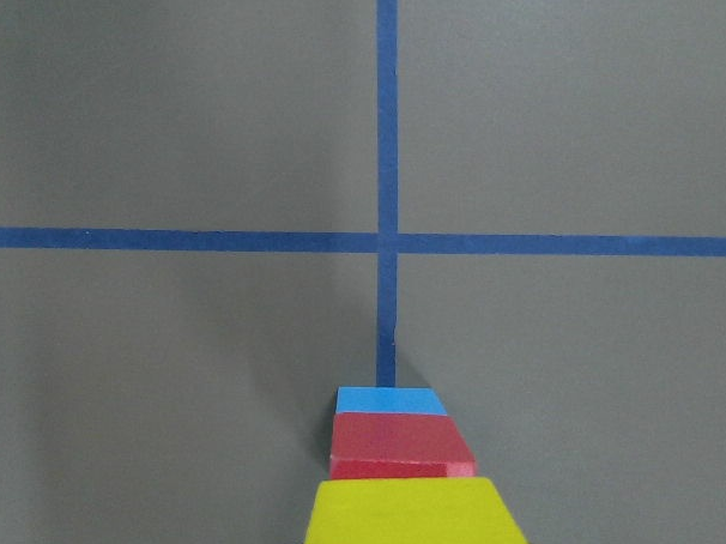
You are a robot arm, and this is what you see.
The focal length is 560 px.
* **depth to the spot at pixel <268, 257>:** 10.9 inches
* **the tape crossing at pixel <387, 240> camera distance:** 11.0 inches
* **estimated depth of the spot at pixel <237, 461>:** 11.2 inches
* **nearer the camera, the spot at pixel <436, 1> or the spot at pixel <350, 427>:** The spot at pixel <350, 427>
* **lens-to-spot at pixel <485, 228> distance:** 11.0 inches
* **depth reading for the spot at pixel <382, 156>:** 10.8 inches
